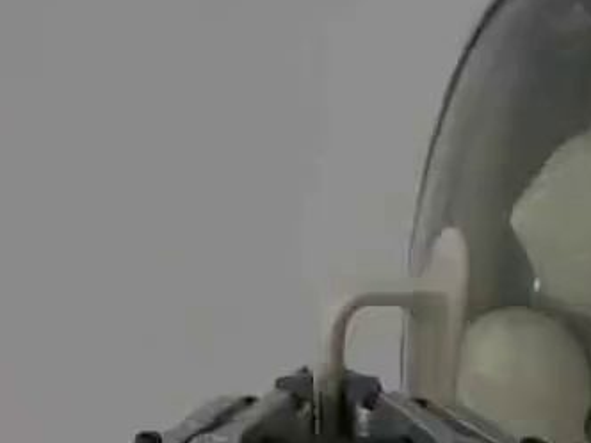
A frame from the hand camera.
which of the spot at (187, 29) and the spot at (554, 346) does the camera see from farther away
That would be the spot at (187, 29).
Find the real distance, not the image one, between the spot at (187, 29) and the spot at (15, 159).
The distance is about 184 mm.
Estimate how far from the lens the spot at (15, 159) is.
Roughly 501 mm.
